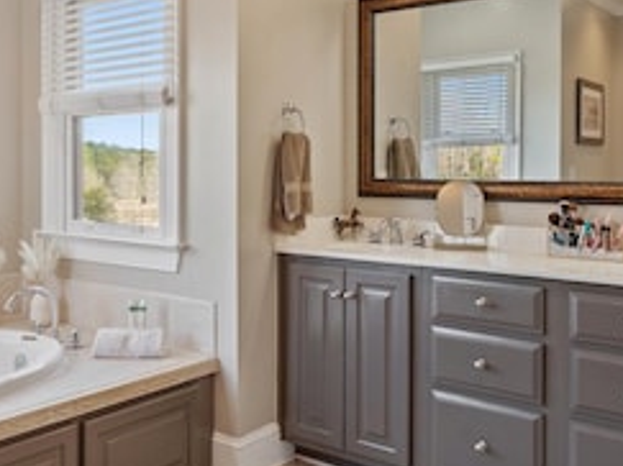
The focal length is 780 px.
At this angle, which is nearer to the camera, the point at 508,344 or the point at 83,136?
the point at 508,344

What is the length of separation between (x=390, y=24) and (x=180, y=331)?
1.62 meters

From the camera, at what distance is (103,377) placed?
2.79 metres

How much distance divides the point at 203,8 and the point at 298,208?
35.0 inches

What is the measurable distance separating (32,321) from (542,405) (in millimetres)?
2099

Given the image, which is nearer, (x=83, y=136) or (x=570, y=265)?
(x=570, y=265)

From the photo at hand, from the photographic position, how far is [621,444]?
2.59 meters

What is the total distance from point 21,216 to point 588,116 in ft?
8.57

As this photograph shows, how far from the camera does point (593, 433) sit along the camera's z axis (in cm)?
264

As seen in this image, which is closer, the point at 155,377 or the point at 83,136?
the point at 155,377

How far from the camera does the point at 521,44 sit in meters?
3.14

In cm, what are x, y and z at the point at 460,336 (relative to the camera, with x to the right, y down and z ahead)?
(51, 36, 287)

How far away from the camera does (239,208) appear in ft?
9.91

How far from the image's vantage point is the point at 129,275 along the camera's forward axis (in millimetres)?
3361

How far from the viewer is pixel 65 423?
8.35 feet

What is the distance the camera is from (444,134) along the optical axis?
3328mm

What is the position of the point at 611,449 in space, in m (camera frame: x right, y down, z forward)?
(0.91, 0.66, 2.61)

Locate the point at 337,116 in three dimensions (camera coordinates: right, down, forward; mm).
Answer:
(102, -538, 3531)

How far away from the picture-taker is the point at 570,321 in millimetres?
2648

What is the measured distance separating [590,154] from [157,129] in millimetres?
1714

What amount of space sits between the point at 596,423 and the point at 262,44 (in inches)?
70.3
